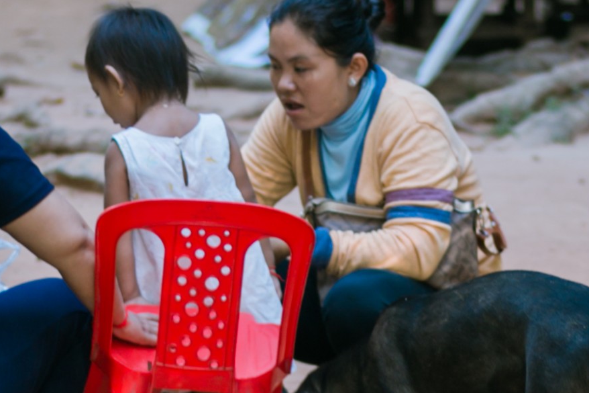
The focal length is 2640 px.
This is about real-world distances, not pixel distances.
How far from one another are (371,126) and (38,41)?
14663 millimetres

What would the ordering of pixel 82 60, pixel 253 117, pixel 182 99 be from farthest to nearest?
pixel 82 60 > pixel 253 117 > pixel 182 99

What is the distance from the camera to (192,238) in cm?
627

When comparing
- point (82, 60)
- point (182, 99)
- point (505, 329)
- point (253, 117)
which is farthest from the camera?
point (82, 60)

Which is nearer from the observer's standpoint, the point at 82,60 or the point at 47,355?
the point at 47,355

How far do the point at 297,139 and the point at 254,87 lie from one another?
1109cm

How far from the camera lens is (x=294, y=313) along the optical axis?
254 inches

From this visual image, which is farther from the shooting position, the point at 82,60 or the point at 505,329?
the point at 82,60

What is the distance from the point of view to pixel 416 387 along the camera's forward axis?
20.8 feet

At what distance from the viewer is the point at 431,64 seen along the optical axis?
18.5m

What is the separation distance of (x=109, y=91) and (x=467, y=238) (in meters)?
1.22

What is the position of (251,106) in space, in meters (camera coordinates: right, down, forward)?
(-0.28, -0.59, 17.32)

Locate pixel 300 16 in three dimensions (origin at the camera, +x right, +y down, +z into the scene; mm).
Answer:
(17, -489, 7191)

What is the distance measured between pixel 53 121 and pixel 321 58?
917 cm

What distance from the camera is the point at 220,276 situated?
6.30 metres

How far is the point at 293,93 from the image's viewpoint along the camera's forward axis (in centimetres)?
739

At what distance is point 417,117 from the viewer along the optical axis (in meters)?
7.44

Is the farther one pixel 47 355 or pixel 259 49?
pixel 259 49

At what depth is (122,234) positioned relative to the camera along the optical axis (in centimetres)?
647

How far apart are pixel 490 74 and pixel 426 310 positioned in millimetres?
13706

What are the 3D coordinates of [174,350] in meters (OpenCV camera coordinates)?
(-0.29, 0.37, 6.38)

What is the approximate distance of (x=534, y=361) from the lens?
18.8 ft

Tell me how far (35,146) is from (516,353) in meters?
9.56
